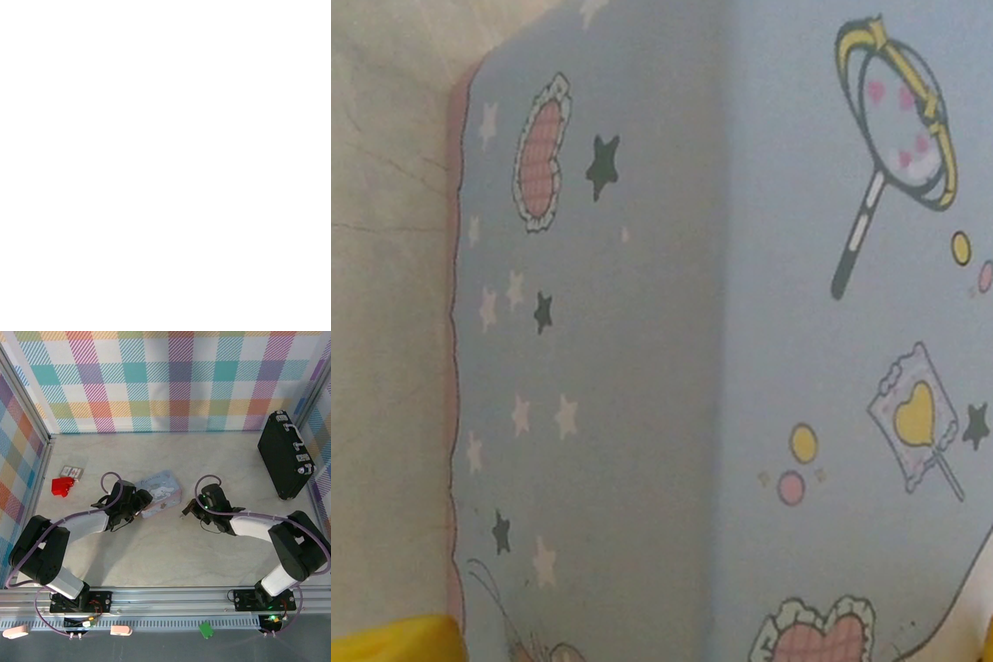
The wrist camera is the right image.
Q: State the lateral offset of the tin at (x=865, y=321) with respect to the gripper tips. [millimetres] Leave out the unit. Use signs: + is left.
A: -14
